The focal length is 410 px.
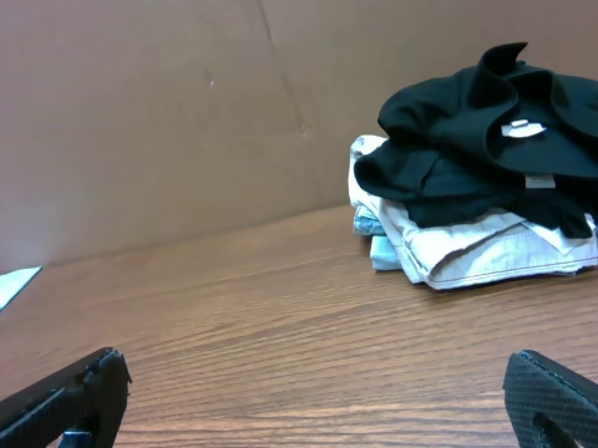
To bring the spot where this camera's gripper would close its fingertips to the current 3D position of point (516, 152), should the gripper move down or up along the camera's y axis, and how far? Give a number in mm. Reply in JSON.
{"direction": "up", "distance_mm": 91}

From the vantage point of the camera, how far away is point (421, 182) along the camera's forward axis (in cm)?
36.4

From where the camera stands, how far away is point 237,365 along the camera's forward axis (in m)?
0.386

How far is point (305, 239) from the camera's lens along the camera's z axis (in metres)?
0.574

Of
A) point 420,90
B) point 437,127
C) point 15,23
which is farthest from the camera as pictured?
point 15,23

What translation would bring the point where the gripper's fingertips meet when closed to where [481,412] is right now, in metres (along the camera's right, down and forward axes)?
(0.120, 0.093, 0.172)

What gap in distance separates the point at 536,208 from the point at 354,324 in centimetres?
19.2

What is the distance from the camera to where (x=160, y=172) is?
0.657 m

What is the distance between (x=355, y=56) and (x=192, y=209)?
35.8cm

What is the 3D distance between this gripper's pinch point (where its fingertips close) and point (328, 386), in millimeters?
254

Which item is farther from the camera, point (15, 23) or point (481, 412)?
point (15, 23)

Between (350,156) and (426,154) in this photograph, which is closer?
(426,154)

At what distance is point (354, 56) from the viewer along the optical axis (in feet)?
1.735

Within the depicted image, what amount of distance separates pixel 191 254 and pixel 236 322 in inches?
9.29

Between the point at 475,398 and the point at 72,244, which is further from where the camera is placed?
the point at 72,244

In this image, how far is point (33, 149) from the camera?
0.669m

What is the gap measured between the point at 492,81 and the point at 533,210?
0.121 meters

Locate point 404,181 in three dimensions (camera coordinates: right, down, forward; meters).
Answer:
(0.098, -0.040, 0.372)

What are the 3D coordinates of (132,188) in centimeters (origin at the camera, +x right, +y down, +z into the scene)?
(-27.5, -5.9, 68.1)

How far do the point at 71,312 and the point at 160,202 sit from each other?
21.3 centimetres

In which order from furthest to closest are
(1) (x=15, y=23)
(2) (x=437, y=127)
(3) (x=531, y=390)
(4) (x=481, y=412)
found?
(1) (x=15, y=23) → (2) (x=437, y=127) → (4) (x=481, y=412) → (3) (x=531, y=390)

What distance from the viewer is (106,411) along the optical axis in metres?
0.088

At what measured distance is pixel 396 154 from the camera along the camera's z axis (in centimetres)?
38.7

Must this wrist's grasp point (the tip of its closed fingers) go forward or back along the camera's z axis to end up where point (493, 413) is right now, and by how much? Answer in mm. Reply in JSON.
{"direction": "forward", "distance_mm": 169}

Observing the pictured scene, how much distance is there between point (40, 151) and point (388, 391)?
2.150 feet

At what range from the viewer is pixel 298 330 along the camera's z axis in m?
0.404

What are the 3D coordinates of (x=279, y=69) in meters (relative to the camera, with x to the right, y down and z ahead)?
(-0.025, -0.211, 0.548)
